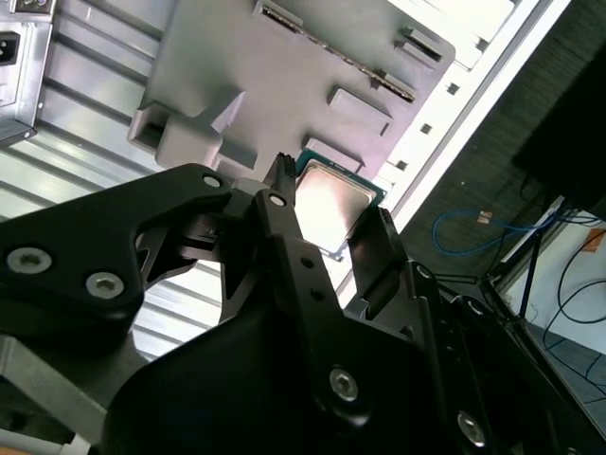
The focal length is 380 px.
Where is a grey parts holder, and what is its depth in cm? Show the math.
Location: (258, 80)
Edge pixels: (147, 89), (434, 89)
Span in pixels = 434 - 147 = 287 px
True span ≈ 24.7 cm
Distance from the camera = focal length * true span / span in pixels = 380 * 24.7 / 287 = 32.7 cm
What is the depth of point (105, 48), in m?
0.310
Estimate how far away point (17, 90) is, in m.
0.310
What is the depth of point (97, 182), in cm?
36.6
